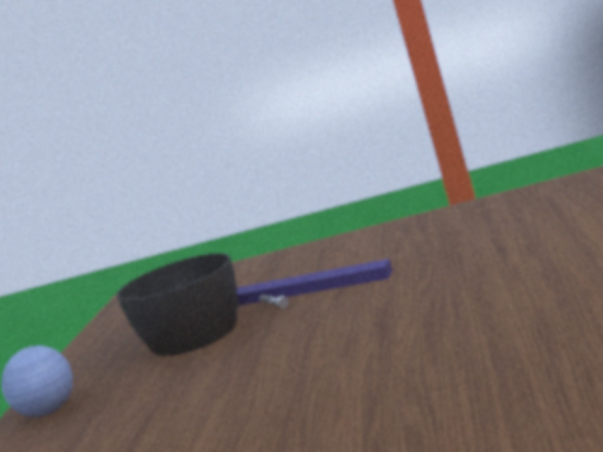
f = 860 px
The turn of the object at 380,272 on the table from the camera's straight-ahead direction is 69°.
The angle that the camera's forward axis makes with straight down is 77°.
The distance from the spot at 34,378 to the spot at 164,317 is 11.9 centimeters.
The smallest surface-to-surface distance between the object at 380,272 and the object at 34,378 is 16.3 centimeters.
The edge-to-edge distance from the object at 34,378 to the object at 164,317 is 6.8 centimeters.
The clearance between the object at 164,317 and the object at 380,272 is 1.7 centimeters.
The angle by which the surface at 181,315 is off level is 80°.
